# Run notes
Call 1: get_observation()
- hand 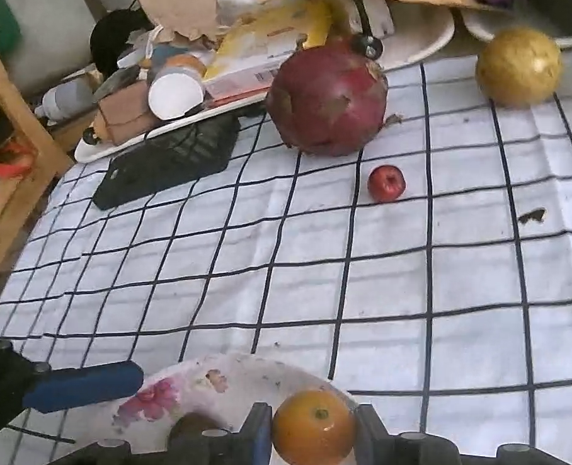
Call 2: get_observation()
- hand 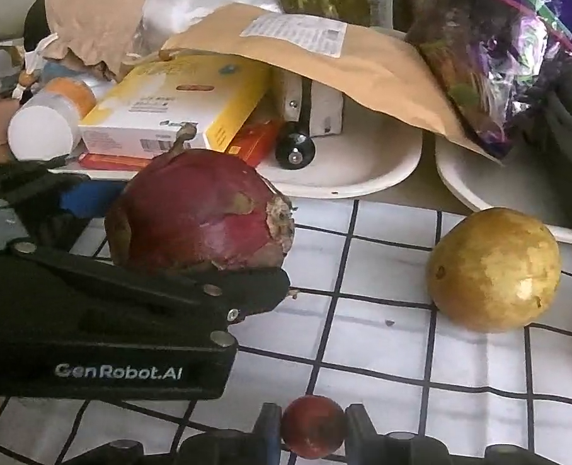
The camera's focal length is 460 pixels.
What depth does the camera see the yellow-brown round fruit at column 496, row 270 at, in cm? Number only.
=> 17.0
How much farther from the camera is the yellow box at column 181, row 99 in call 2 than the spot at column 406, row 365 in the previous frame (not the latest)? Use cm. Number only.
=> 10.4
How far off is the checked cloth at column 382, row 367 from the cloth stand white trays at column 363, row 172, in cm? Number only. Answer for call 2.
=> 13.1
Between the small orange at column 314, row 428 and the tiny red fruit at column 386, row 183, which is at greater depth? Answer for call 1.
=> tiny red fruit
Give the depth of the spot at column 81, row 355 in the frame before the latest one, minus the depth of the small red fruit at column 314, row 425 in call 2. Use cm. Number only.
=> 18.8
